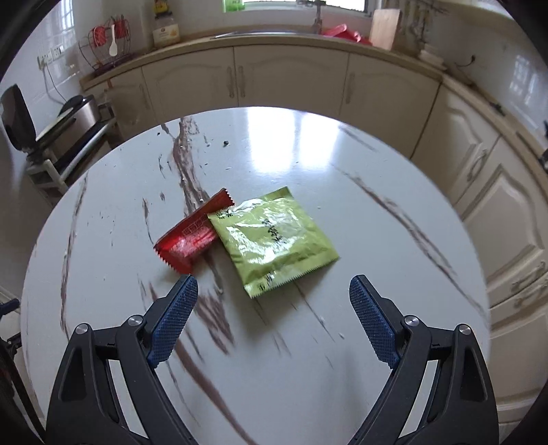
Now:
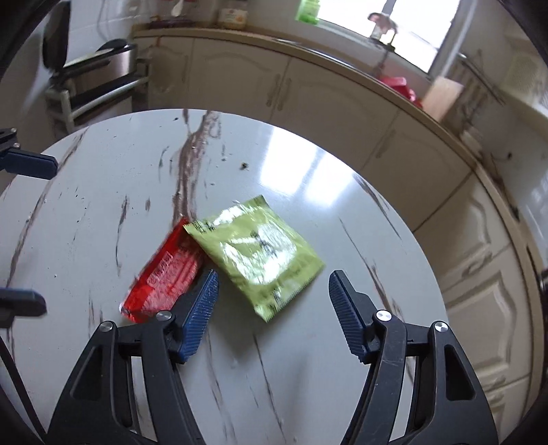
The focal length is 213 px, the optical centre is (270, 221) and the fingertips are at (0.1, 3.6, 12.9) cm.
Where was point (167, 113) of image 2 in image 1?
[149, 132]
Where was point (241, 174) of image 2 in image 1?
[226, 149]
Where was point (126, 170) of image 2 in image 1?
[135, 183]
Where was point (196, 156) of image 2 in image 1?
[186, 151]
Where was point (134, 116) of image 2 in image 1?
[122, 146]
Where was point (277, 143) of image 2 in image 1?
[254, 119]
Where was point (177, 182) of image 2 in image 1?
[179, 173]
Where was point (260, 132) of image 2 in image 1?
[234, 116]
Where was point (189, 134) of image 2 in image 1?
[174, 139]
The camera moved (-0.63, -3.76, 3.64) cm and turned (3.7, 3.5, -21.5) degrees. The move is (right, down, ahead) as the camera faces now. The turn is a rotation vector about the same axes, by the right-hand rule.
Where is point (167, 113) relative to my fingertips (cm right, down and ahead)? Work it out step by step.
Match in image 1: (149, 132)
Lens distortion: too large to triangulate
Depth by eye ~ 22.7 cm
Right of the camera ~ -13.4 cm
Down from the camera ~ -14.1 cm
Offset = (right, down, depth) - fingertips = (-13.4, -14.1, 22.7) - (0.1, 3.6, 12.9) = (-13.5, -17.7, 9.8) cm
Would closing now pinch that exact spot? no
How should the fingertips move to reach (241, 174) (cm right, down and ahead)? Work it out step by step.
Match in image 1: (226, 149)
Lens distortion: too large to triangulate
Depth by eye ~ 18.8 cm
Right of the camera = (x - centre x) * depth / focal length = (241 - 270) * 18.8 / 213 = -2.6 cm
Down from the camera = (y - centre y) * depth / focal length = (174 - 221) * 18.8 / 213 = -4.1 cm
Offset = (right, down, depth) - fingertips = (-2.6, -4.1, 18.8) - (0.1, 3.6, 12.9) = (-2.7, -7.7, 5.9) cm
Would closing now pinch that exact spot? no
